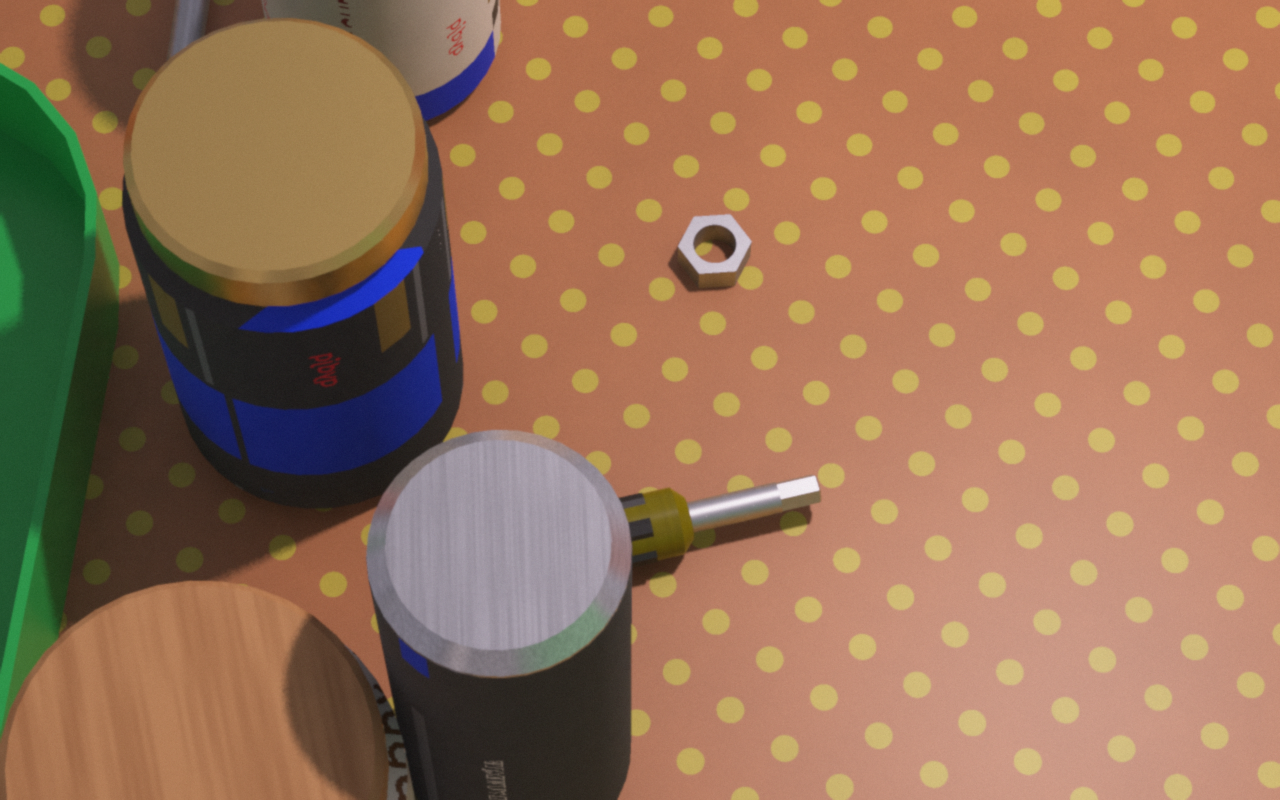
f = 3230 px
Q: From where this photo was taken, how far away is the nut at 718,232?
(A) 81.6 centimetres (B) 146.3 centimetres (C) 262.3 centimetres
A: (A) 81.6 centimetres
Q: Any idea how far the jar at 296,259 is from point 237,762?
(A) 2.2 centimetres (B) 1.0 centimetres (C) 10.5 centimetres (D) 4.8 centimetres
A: (C) 10.5 centimetres
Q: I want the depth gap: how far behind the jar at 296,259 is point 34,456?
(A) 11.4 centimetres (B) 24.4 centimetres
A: (A) 11.4 centimetres
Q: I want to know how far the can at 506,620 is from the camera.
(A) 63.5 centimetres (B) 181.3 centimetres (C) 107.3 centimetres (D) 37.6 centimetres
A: (A) 63.5 centimetres
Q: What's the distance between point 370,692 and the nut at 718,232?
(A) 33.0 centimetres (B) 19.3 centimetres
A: (B) 19.3 centimetres
